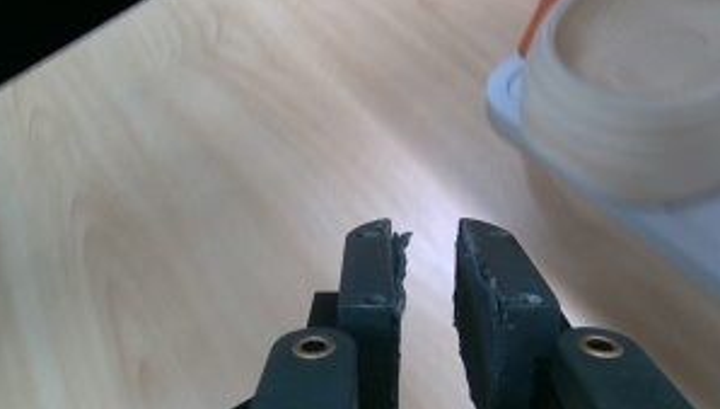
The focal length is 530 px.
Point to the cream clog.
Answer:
(694, 81)

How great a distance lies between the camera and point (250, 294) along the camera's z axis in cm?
22.8

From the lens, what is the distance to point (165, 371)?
8.55 inches

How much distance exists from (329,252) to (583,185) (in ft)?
0.36

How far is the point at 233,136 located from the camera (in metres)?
0.29

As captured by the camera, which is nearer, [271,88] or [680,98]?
[680,98]

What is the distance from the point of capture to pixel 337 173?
0.25 m

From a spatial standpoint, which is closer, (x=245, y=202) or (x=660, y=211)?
(x=660, y=211)

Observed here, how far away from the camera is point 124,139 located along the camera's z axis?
1.016ft

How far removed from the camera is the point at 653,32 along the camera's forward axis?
199 mm

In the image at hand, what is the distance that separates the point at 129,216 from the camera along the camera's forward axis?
0.896 ft

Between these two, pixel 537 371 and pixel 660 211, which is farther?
pixel 660 211

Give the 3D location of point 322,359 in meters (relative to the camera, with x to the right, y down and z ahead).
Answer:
(-0.005, 0.020, 0.069)

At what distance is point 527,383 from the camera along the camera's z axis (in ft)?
0.25

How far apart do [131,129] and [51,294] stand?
0.342ft

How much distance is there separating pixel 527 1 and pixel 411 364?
20.9cm

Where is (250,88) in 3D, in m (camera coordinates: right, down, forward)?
(-0.062, -0.066, 0.306)
